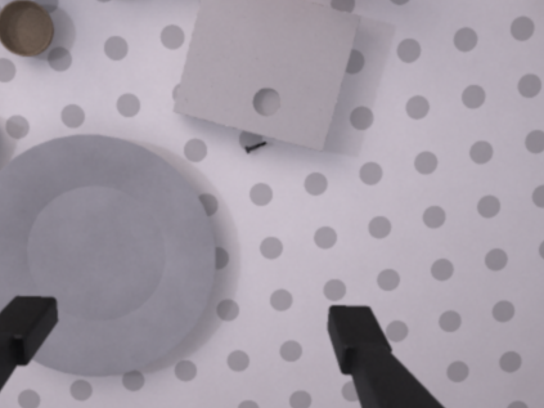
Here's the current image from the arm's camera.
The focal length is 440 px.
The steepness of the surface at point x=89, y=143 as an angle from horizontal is 15°.
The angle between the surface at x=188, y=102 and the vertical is 90°.
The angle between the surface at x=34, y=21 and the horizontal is 0°.
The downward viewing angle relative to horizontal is 79°.
